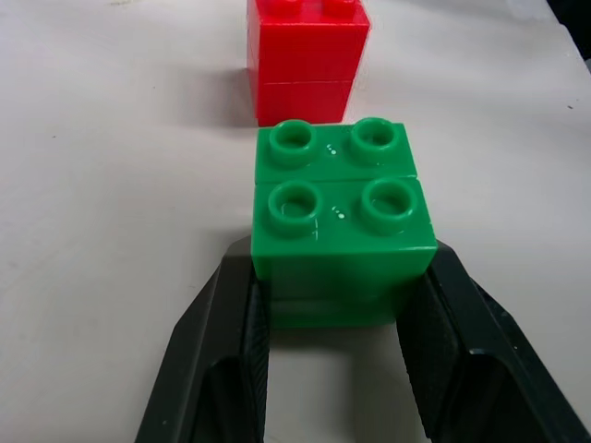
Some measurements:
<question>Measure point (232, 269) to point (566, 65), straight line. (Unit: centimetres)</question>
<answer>17.9cm</answer>
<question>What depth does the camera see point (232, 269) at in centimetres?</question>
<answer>7.6cm</answer>
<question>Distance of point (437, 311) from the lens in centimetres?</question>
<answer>6.8cm</answer>
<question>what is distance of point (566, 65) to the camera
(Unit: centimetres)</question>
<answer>16.2cm</answer>
